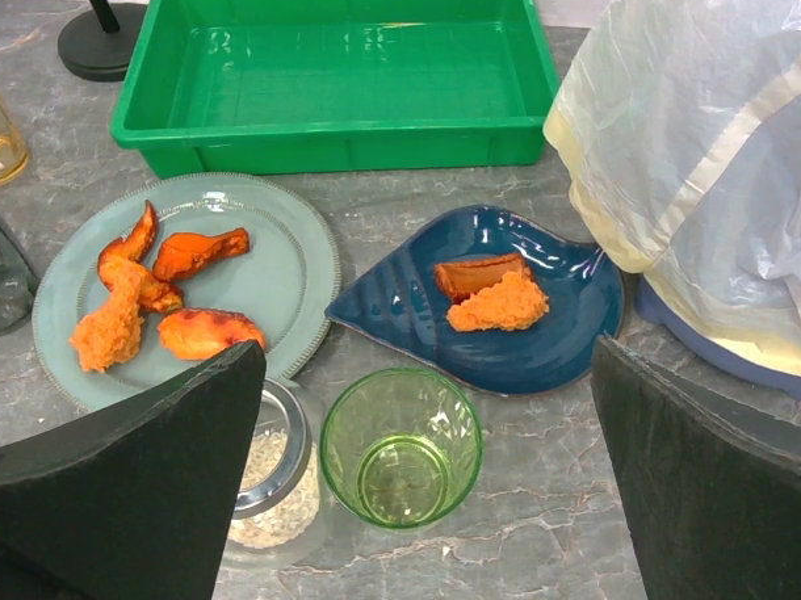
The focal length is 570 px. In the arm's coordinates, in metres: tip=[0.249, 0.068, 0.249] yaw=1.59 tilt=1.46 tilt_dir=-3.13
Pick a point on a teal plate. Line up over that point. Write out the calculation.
Teal plate: at (276, 284)
Going straight down, the gripper lands at: (420, 526)
Gap right in the picture ~ -0.111 m
Gap up in the picture ~ 0.171 m
Picture right, in the arm's axes = (cos(yaw), sin(yaw)) = (cos(1.59), sin(1.59)) = (-0.019, 1.000)
Picture up, in the arm's axes = (-sin(yaw), cos(yaw)) = (-1.000, -0.019)
Move = gap right * picture right + gap up * picture up = -0.111 * (-0.019, 1.000) + 0.171 * (-1.000, -0.019) = (-0.169, -0.114) m
New position = tip + move = (0.249, 0.068) + (-0.169, -0.114) = (0.080, -0.046) m
Length of the move = sqrt((-0.169)**2 + (-0.114)**2) = 0.204 m
Lined up already (within 0.02 m)? 0.204 >= 0.02, so no
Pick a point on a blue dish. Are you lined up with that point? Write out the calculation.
Blue dish: at (512, 363)
Going straight down, the gripper lands at: (420, 526)
Gap right in the picture ~ 0.064 m
Gap up in the picture ~ 0.105 m
Picture right, in the arm's axes = (cos(yaw), sin(yaw)) = (cos(1.59), sin(1.59)) = (-0.019, 1.000)
Picture up, in the arm's axes = (-sin(yaw), cos(yaw)) = (-1.000, -0.019)
Move = gap right * picture right + gap up * picture up = 0.064 * (-0.019, 1.000) + 0.105 * (-1.000, -0.019) = (-0.106, 0.062) m
New position = tip + move = (0.249, 0.068) + (-0.106, 0.062) = (0.143, 0.130) m
Length of the move = sqrt((-0.106)**2 + 0.062**2) = 0.123 m
Lined up (within 0.02 m)? 0.123 >= 0.02, so no
